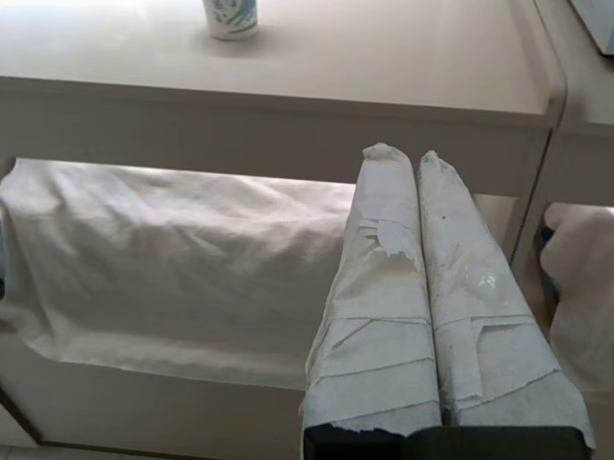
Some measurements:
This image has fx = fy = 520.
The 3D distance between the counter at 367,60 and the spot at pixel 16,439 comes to 1067 millimetres.
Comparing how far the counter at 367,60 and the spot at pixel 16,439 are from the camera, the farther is the spot at pixel 16,439.
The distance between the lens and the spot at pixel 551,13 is 538 millimetres.
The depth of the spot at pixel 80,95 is 511 millimetres.
